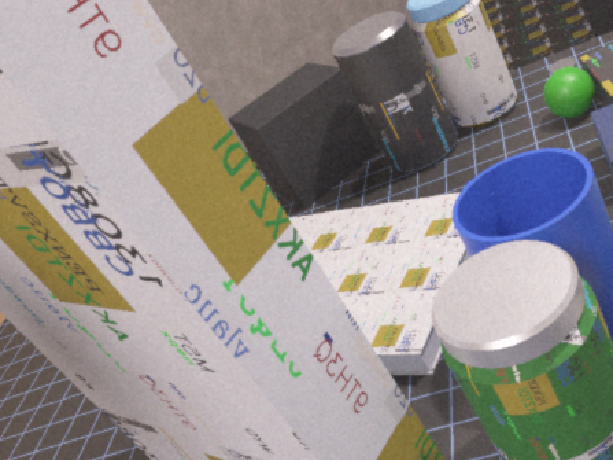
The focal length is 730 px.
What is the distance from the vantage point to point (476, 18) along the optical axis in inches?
22.89

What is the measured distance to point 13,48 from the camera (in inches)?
8.69

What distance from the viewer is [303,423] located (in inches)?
11.74

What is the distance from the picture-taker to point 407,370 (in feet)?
1.42

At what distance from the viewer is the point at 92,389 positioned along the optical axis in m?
0.43

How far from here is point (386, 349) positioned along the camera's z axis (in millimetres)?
432

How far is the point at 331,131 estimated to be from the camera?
0.66m

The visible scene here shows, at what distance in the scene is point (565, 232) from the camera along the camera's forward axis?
331 mm
